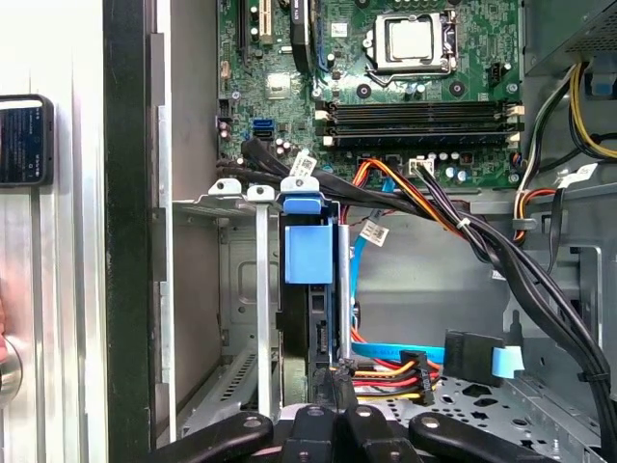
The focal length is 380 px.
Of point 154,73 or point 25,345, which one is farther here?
point 25,345

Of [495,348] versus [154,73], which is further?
[154,73]

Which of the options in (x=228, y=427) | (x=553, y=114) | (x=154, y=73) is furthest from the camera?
(x=553, y=114)

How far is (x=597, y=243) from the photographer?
218 mm

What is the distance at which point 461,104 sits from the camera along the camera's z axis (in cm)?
29.9

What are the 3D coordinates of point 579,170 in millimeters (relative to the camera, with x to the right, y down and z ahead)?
(169, -41, 235)

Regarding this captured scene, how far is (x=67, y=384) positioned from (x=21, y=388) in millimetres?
41

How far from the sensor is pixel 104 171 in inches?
6.25

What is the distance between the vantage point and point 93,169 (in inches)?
13.37

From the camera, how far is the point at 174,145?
0.225m

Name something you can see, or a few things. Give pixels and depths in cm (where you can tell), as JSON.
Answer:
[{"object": "disk", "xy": [309, 289], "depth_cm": 17.6}, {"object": "blue data cable", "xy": [432, 352]}, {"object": "motherboard", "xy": [386, 87], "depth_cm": 30.8}]

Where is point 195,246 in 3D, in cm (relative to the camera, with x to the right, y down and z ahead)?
(-7.9, 0.7, 26.6)

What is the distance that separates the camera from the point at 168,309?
164mm

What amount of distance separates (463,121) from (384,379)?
0.220 m

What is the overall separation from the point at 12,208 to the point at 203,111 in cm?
21.3

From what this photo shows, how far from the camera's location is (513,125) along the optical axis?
0.287 m

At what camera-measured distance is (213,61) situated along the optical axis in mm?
308

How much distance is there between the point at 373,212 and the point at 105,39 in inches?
7.24
